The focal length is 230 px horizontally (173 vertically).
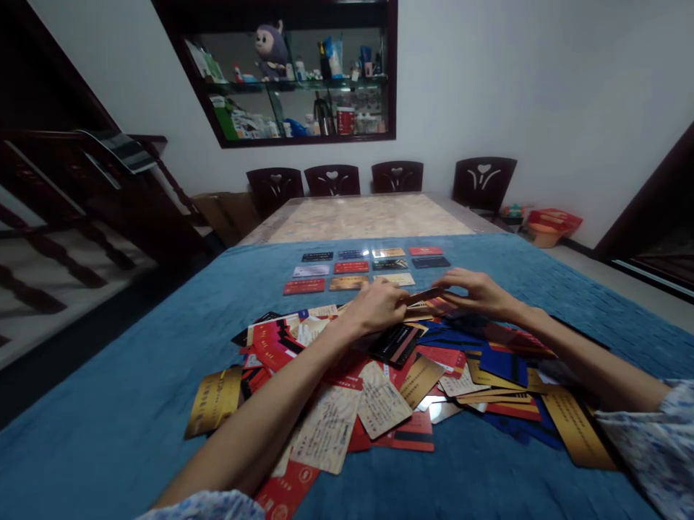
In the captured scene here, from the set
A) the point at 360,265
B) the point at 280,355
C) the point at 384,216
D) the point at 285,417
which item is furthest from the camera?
the point at 384,216

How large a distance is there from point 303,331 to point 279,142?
76.37 inches

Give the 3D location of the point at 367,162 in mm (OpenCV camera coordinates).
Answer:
(165, -998, 1748)

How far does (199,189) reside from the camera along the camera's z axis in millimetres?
2087

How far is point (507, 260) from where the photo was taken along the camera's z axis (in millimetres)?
547

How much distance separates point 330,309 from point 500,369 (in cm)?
28.2

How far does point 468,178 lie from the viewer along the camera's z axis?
5.492 ft

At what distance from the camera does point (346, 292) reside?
480mm

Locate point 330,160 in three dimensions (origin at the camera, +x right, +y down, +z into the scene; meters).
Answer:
(-0.122, -0.988, 1.732)

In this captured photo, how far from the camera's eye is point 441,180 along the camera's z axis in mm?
1755

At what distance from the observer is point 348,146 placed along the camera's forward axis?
1.708m

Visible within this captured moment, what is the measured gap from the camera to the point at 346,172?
5.840 ft

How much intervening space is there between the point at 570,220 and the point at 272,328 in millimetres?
2487

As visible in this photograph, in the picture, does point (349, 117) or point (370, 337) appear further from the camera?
point (349, 117)

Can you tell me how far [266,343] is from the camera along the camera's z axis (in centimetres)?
37.0

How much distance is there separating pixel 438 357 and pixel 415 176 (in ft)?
6.118

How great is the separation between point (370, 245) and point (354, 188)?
4.357ft

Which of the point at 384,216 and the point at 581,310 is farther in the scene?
the point at 384,216

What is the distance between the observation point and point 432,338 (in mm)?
327

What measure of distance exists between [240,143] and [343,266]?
1.832m

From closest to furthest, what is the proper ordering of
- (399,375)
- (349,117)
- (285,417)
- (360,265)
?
1. (285,417)
2. (399,375)
3. (360,265)
4. (349,117)

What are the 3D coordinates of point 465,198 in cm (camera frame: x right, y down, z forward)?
(96.7, -67.3, 177.7)
